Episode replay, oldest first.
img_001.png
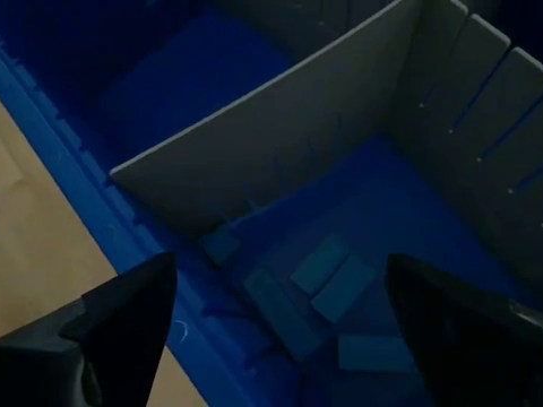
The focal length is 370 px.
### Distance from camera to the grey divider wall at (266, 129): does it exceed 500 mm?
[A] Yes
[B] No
[B] No

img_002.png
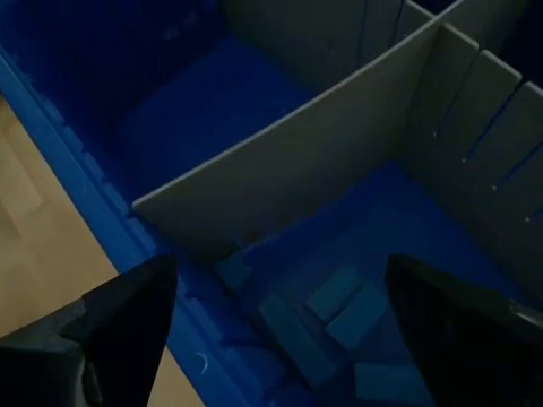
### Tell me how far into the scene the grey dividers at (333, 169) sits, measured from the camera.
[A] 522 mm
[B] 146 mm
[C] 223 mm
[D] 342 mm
[D] 342 mm

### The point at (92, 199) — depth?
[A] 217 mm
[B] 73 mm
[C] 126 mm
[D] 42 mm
[A] 217 mm

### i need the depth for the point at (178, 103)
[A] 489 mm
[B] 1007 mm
[A] 489 mm

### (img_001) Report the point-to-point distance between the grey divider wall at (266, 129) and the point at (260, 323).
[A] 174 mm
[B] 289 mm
[A] 174 mm

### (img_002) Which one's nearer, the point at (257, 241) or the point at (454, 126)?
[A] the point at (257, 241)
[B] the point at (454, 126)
[B] the point at (454, 126)

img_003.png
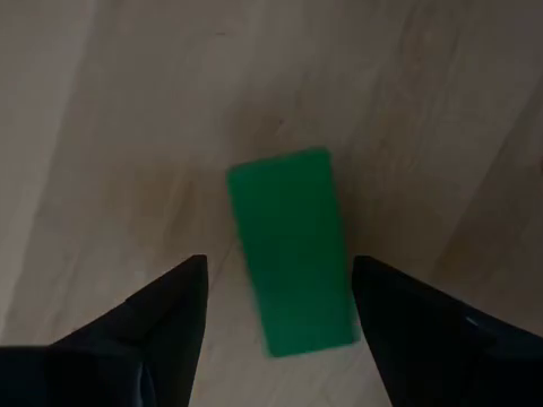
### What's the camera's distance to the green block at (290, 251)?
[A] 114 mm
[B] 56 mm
[A] 114 mm

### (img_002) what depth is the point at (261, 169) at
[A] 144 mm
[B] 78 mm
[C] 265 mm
[C] 265 mm

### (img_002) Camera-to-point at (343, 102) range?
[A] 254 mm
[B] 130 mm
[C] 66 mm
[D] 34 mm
[A] 254 mm

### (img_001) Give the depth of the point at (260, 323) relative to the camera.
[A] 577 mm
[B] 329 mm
[B] 329 mm

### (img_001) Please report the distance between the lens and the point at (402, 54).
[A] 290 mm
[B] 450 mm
[A] 290 mm

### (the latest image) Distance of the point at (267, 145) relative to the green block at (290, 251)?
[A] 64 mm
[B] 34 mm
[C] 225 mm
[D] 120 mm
[B] 34 mm

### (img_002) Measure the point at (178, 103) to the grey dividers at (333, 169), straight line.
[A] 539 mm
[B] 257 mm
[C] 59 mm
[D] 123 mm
[B] 257 mm

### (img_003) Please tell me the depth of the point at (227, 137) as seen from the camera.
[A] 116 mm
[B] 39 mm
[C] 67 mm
[A] 116 mm

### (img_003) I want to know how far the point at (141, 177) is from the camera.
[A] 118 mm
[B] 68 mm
[A] 118 mm

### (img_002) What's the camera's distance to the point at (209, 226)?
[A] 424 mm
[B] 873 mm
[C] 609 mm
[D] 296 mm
[D] 296 mm

